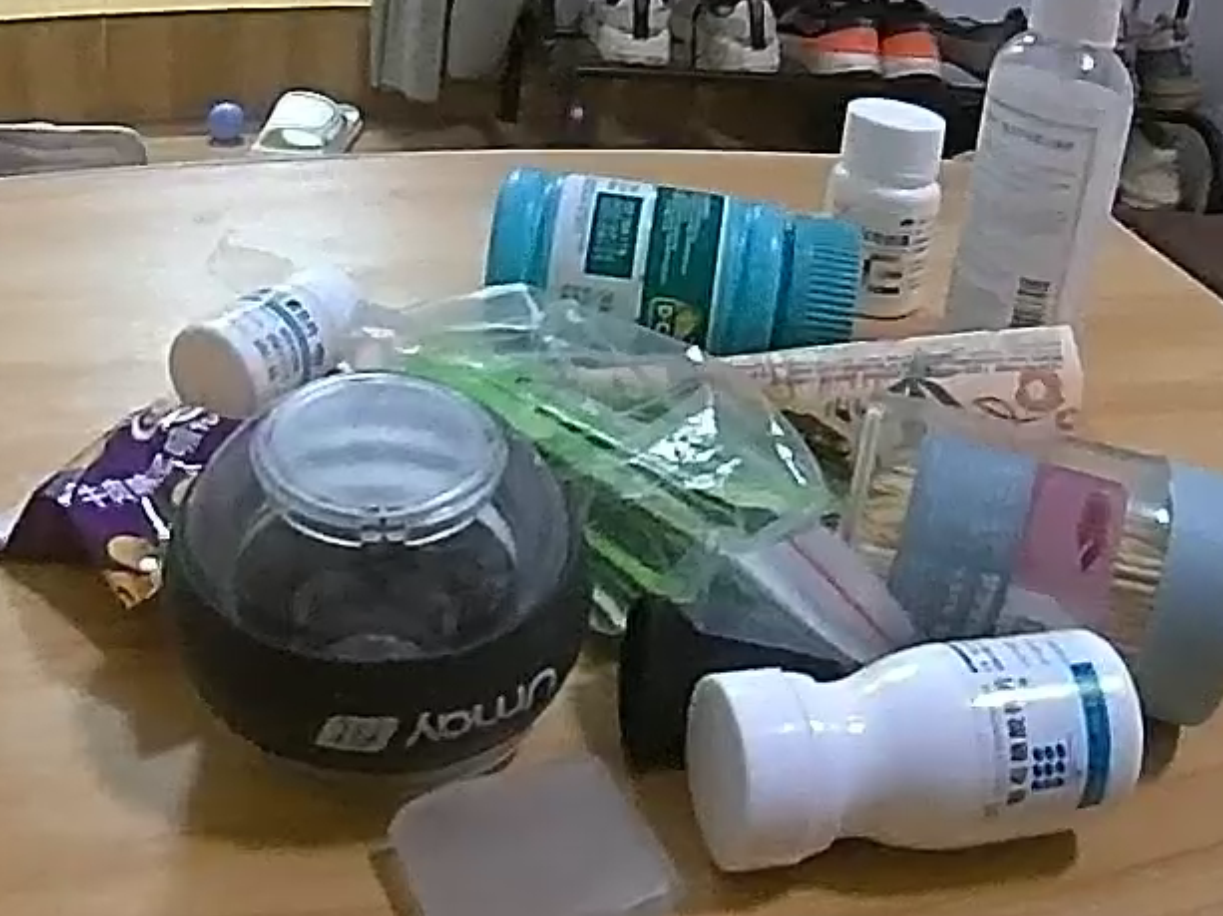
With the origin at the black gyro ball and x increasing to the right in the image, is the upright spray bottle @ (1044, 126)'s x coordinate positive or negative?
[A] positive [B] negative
A
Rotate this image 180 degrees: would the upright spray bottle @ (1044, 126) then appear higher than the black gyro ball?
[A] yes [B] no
B
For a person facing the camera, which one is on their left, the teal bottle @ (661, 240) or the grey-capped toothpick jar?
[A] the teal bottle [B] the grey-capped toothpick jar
B
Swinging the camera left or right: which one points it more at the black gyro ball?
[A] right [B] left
B
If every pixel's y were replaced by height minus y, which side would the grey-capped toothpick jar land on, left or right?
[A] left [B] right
B
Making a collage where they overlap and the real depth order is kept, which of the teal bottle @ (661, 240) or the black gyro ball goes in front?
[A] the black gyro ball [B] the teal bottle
A
